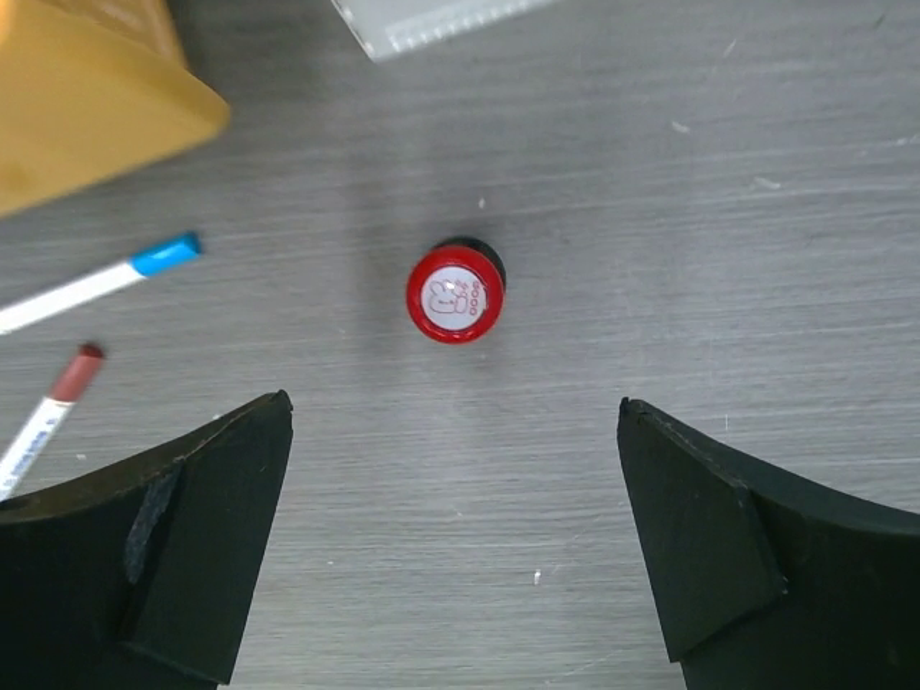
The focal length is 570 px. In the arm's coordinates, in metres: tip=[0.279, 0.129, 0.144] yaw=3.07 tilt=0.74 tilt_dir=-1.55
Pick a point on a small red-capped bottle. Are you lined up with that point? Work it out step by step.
Small red-capped bottle: pixel (456, 295)
Going straight down, the gripper lands at: (477, 344)
Gap right in the image ~ -0.004 m
Gap up in the image ~ 0.028 m
Image right, in the arm's axes = (cos(yaw), sin(yaw)) = (cos(3.07), sin(3.07)) = (-0.997, 0.072)
Image up, in the arm's axes = (-sin(yaw), cos(yaw)) = (-0.072, -0.997)
Move = gap right * image right + gap up * image up = -0.004 * (-0.997, 0.072) + 0.028 * (-0.072, -0.997) = (0.002, -0.028) m
Target = tip + move = (0.279, 0.129) + (0.002, -0.028) = (0.281, 0.101) m
Distance to move = sqrt(0.002**2 + (-0.028)**2) = 0.028 m
Lined up (within 0.02 m)? 0.028 >= 0.02, so no
